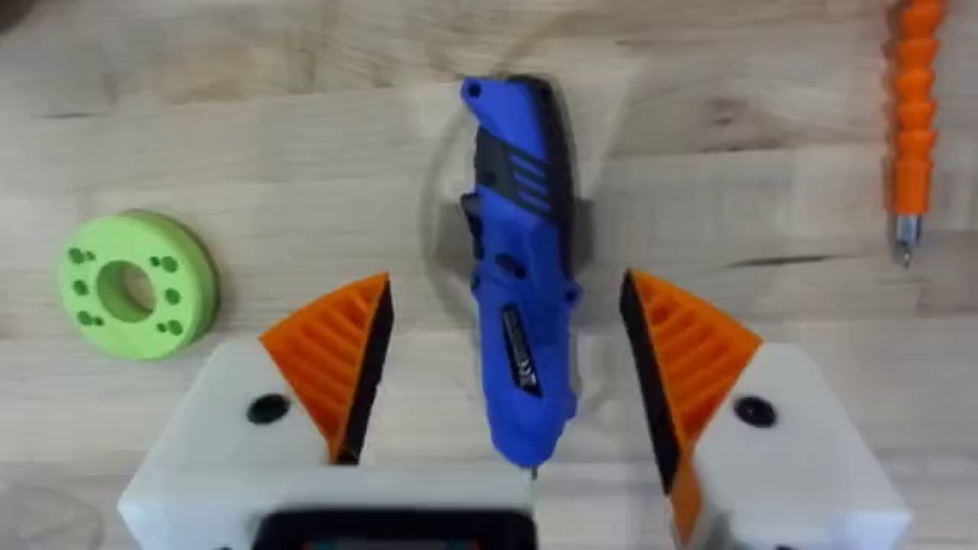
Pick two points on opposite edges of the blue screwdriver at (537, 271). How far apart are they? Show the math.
True span ~ 5.0 cm
Edge pixels: (473, 275), (572, 270)
Span in the image = sqrt((572 - 473)**2 + (275 - 270)**2) = 99 px
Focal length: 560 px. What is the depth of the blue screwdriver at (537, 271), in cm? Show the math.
Distance = focal length * true span / span in the image = 560 * 5.0 / 99 = 28.3 cm
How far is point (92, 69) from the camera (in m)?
0.313
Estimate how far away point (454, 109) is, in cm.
29.5
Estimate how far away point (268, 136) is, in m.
0.311
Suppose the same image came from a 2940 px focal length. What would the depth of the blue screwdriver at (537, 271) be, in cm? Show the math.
Distance = focal length * true span / span in the image = 2940 * 5.0 / 99 = 148.5 cm
